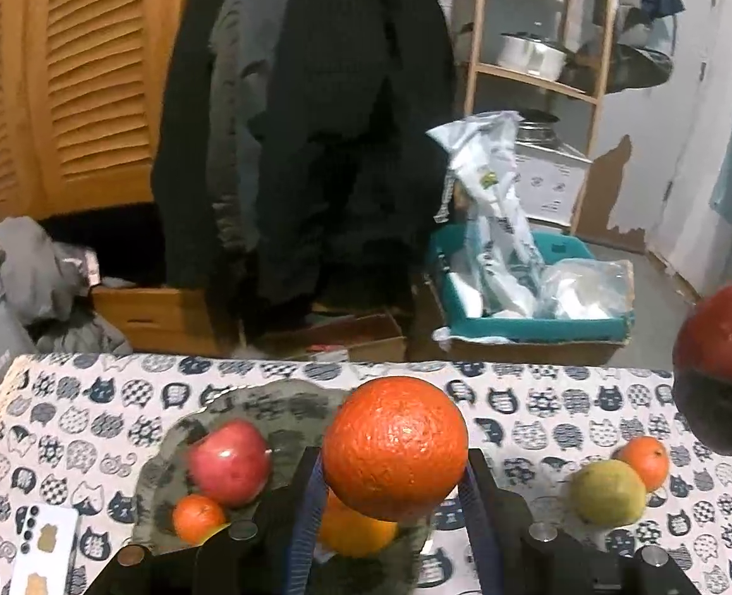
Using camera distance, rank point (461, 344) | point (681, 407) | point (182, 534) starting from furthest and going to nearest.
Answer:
point (461, 344) > point (182, 534) > point (681, 407)

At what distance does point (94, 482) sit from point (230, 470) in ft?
0.602

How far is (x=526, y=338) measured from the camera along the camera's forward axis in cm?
56.1

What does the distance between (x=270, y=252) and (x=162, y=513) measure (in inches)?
15.31

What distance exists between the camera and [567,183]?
0.734m

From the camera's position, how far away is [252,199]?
1.801ft

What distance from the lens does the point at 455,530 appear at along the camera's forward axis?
0.264 metres

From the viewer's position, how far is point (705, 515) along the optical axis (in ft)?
0.873

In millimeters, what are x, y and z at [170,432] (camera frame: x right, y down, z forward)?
(-199, 127, 338)

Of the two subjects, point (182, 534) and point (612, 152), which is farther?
point (612, 152)

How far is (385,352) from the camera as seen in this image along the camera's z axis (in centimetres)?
77.7

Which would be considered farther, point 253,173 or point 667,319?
point 667,319

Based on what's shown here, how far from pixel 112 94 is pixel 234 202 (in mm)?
351

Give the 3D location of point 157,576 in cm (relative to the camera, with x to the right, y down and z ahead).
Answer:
(-4.6, 5.7, 5.8)

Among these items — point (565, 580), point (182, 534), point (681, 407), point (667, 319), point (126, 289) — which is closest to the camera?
point (565, 580)

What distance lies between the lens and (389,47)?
1.621 feet

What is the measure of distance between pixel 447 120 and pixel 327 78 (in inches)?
8.98

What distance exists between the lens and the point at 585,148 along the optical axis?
28.08 inches

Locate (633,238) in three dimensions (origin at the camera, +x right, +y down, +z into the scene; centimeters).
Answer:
(136.8, -36.4, 165.4)

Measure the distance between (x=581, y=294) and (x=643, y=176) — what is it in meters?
1.417

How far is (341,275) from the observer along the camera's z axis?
0.736 metres

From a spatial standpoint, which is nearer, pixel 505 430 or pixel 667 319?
pixel 505 430

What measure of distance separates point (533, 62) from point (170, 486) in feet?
3.048
